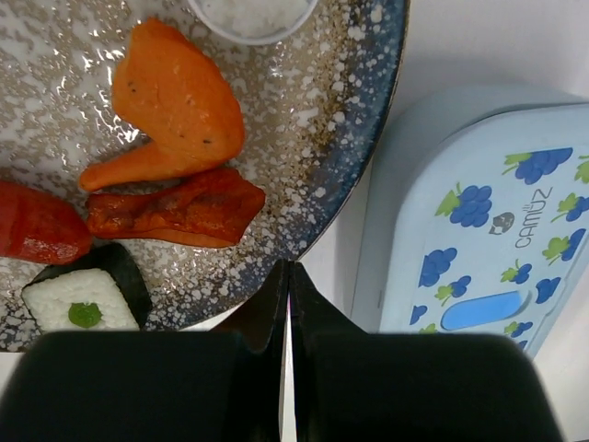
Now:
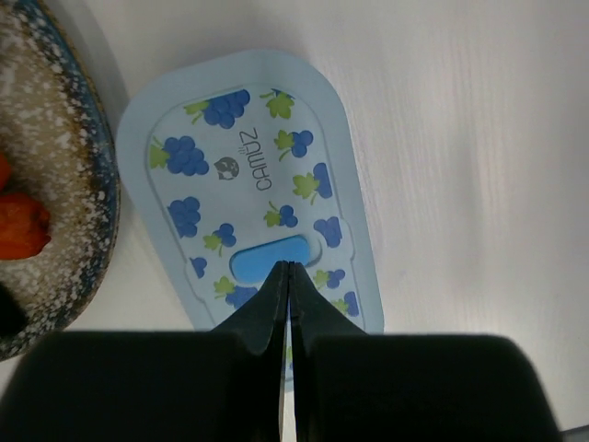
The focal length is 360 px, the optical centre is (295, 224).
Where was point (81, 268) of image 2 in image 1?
[246, 262]
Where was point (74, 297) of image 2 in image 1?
[223, 293]
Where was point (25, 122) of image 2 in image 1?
[270, 80]
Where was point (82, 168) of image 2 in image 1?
[309, 154]
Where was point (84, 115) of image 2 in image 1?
[355, 98]
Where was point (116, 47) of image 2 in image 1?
[411, 25]
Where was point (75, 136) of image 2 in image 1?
[323, 117]
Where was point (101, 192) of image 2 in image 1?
[322, 189]
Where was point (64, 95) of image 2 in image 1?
[342, 66]
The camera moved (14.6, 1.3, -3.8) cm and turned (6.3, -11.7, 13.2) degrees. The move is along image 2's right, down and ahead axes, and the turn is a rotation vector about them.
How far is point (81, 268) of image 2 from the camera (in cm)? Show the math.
Match in image 1: (246, 262)
Lens distortion: small
Corrected for the turn = (246, 262) rotated by (-6.3, 11.7, -13.2) degrees = (334, 304)
Shift in x = 334 - 81 = 253 px
Pixels from centre = 334 - 295 = 39 px
Depth = (focal length * move right - pixels from centre * move ahead) / shift = (360 * 14.6 - 39 * (-3.8)) / 253 = (5256 - (-148.2)) / 253 = 5404.2 / 253 = 21.4 cm
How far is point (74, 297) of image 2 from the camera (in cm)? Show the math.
Match in image 1: (223, 293)
Lens distortion: small
Corrected for the turn = (223, 293) rotated by (-6.3, 11.7, -13.2) degrees = (318, 340)
Shift in x = 318 - 74 = 244 px
Pixels from centre = 318 - 295 = 23 px
Depth = (focal length * move right - pixels from centre * move ahead) / shift = (360 * 14.6 - 23 * (-3.8)) / 244 = (5256 - (-87.4)) / 244 = 5343.4 / 244 = 21.9 cm
